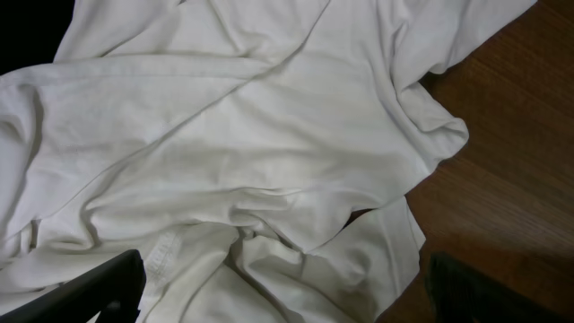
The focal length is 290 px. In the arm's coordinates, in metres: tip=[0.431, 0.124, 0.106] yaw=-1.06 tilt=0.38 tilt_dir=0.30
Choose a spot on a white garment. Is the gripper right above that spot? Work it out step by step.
White garment: pixel (251, 153)
Spot straight below the gripper: (273, 198)
Gap right in the picture ≈ -0.015 m
Gap up in the picture ≈ 0.030 m
Picture right, in the arm's axes = (cos(yaw), sin(yaw)) = (cos(-1.06), sin(-1.06)) = (0.489, -0.872)
Picture up, in the arm's axes = (-sin(yaw), cos(yaw)) = (0.872, 0.489)
Move = gap right × picture right + gap up × picture up = -0.015 × (0.489, -0.872) + 0.030 × (0.872, 0.489) = (0.019, 0.028) m
Target = tip + move = (0.431, 0.124) + (0.019, 0.028) = (0.450, 0.152) m
Distance to move = √(0.019² + 0.028²) = 0.034 m
Lined up (within 0.02 m)? 0.034 ≥ 0.02, so no
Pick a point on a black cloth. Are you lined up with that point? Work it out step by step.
Black cloth: pixel (26, 26)
Spot straight below the gripper: (273, 198)
Gap right in the picture ≈ -0.147 m
Gap up in the picture ≈ 0.105 m
Picture right, in the arm's axes = (cos(yaw), sin(yaw)) = (cos(-1.06), sin(-1.06)) = (0.489, -0.872)
Picture up, in the arm's axes = (-sin(yaw), cos(yaw)) = (0.872, 0.489)
Move = gap right × picture right + gap up × picture up = -0.147 × (0.489, -0.872) + 0.105 × (0.872, 0.489) = (0.020, 0.180) m
Target = tip + move = (0.431, 0.124) + (0.020, 0.180) = (0.451, 0.304) m
Distance to move = √(0.020² + 0.180²) = 0.181 m
Lined up (within 0.02 m)? 0.181 ≥ 0.02, so no
